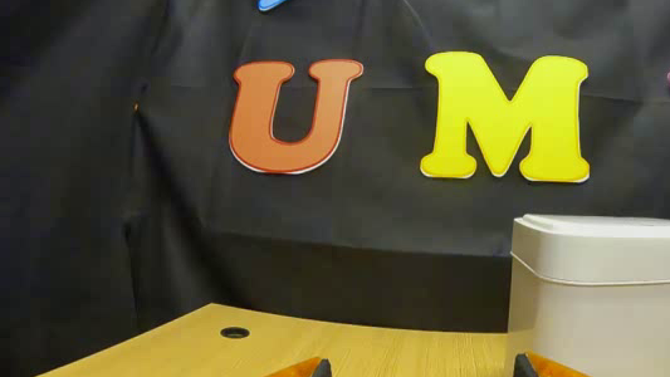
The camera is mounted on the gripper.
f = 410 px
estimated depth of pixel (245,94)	0.85 m
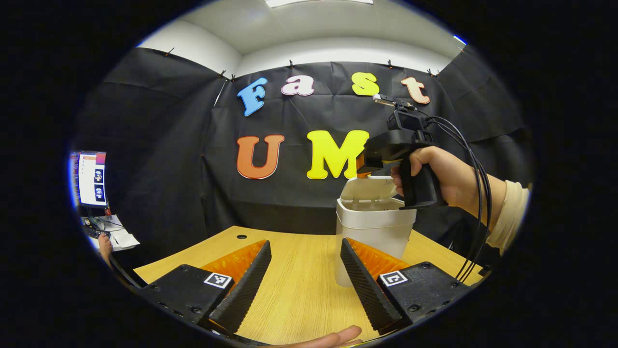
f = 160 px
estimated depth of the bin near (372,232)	0.29 m
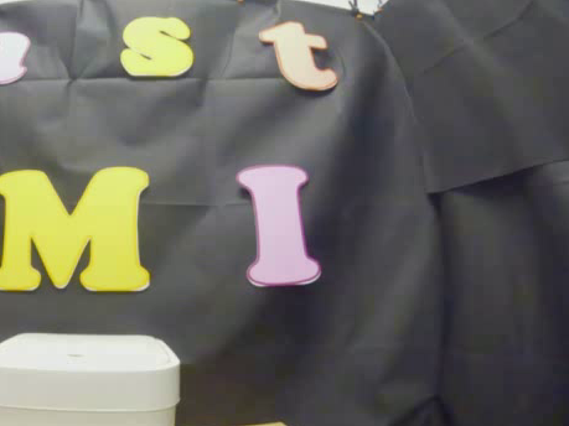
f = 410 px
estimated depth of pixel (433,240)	0.97 m
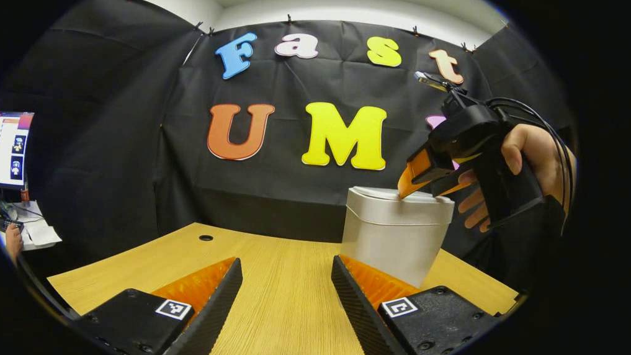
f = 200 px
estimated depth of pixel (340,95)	0.76 m
